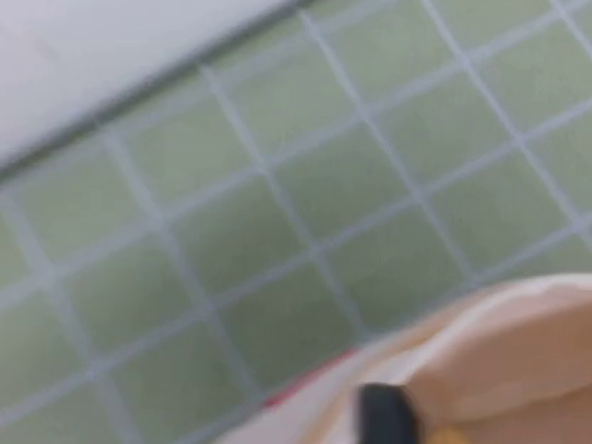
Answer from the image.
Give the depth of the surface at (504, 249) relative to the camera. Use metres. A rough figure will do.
0.37 metres
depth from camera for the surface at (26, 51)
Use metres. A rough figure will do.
0.30 metres
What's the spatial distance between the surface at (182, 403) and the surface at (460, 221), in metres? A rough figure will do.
0.14 metres
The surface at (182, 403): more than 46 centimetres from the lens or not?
No
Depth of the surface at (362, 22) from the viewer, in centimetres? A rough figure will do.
41 centimetres
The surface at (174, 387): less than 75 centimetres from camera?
Yes
